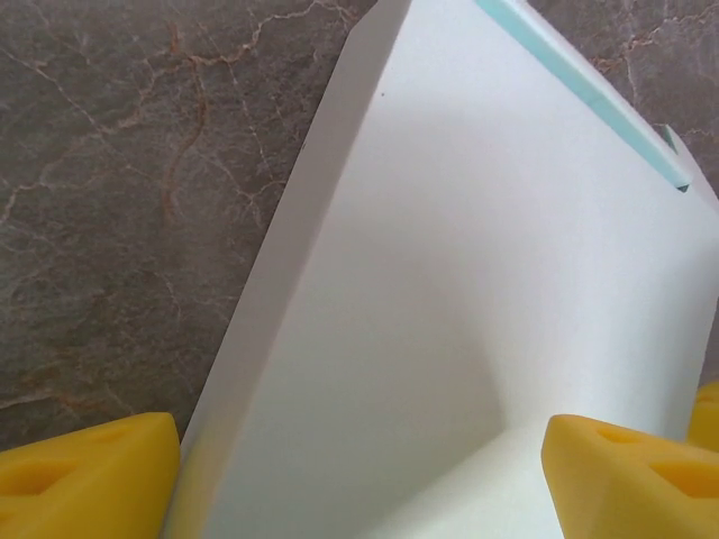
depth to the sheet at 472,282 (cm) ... 9.5
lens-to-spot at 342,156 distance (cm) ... 8.3
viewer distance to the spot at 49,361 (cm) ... 9.3
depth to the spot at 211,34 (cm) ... 10.4
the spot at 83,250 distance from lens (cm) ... 9.5
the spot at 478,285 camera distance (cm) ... 9.6
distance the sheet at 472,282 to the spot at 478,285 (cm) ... 0.2
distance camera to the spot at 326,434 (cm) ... 8.1
